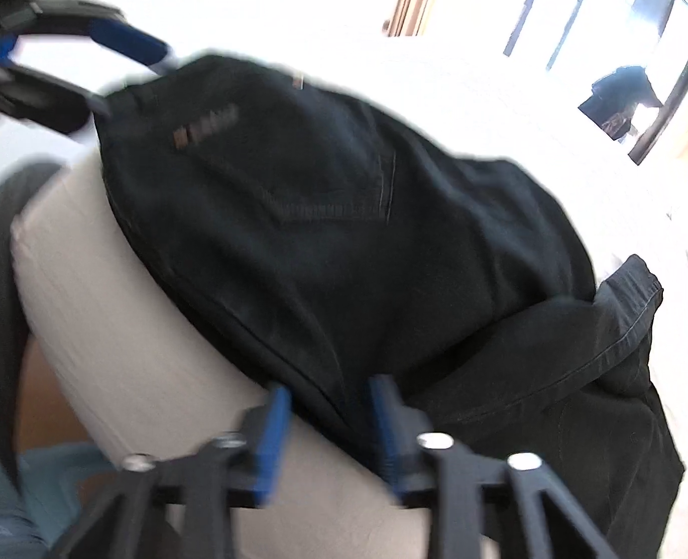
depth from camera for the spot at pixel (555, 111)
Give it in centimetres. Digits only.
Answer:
53.3
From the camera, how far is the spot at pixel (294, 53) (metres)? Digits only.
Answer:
0.297
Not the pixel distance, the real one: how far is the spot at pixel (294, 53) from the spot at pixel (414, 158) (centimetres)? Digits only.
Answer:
26.8
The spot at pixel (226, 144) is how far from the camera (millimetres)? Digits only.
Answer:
141
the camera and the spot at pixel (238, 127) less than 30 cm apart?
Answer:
Yep.
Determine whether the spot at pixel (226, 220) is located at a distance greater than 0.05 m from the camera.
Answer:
Yep.
